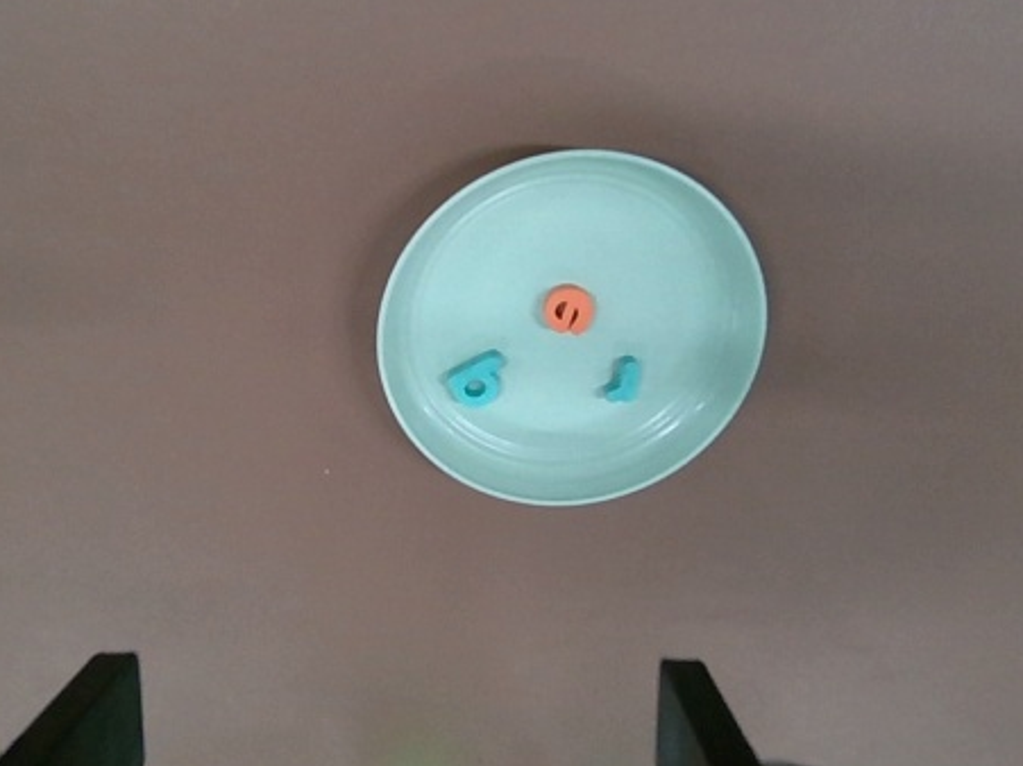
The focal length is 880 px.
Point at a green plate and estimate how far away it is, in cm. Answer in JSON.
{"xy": [522, 424], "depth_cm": 49.1}
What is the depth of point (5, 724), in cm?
58.3
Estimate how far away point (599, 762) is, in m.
0.619
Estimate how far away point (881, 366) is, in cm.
48.9
